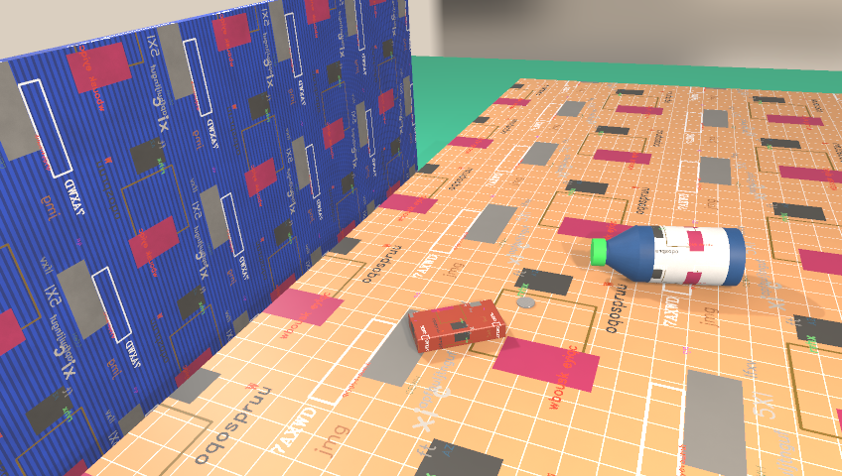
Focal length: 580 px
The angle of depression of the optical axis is 29 degrees.
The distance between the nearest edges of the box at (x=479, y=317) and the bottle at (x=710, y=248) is 0.123 metres.
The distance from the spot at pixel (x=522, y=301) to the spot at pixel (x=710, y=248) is 0.196 metres.
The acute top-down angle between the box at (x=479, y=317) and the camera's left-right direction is 13 degrees.
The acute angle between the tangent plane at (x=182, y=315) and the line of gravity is 0 degrees.
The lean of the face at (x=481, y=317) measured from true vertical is 90 degrees.
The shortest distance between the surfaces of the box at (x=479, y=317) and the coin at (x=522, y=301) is 0.030 metres.
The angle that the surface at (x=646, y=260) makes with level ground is 73 degrees.
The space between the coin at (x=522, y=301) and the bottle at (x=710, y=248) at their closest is 0.078 metres.
